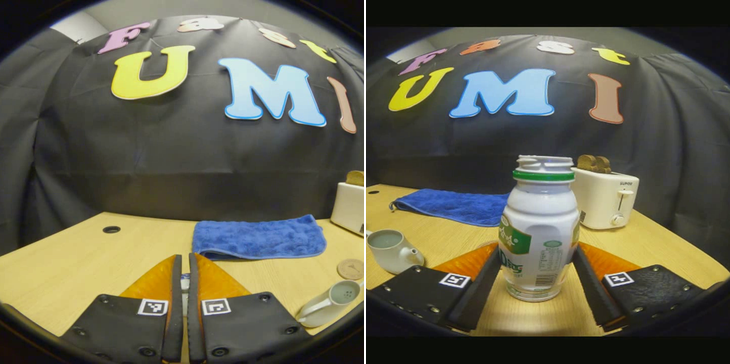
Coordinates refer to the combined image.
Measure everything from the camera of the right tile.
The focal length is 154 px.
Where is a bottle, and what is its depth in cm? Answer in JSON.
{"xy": [538, 227], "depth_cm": 9.4}
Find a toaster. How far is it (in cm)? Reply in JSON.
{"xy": [604, 199], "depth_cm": 28.2}
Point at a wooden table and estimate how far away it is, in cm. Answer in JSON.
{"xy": [647, 242], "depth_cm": 23.8}
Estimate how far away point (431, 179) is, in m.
0.504
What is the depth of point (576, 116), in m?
0.402
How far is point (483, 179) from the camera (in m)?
0.492
